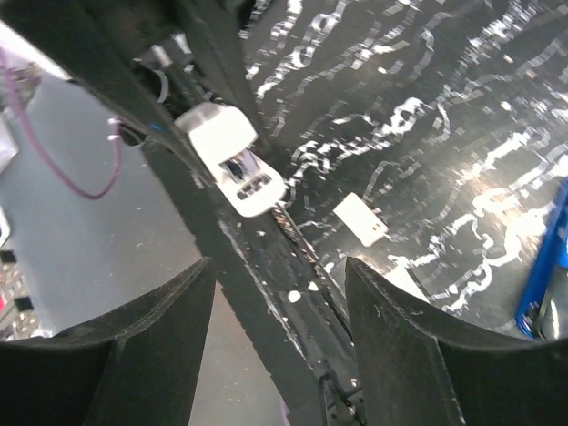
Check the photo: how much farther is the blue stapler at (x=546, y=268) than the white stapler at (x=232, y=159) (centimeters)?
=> 14.2
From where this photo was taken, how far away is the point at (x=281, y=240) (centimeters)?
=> 45.6
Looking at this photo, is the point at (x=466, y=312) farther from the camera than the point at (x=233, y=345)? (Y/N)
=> N
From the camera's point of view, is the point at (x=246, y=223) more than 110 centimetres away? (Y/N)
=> N
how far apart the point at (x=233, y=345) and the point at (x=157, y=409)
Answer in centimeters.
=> 41.7
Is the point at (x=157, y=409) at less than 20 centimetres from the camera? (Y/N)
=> Y
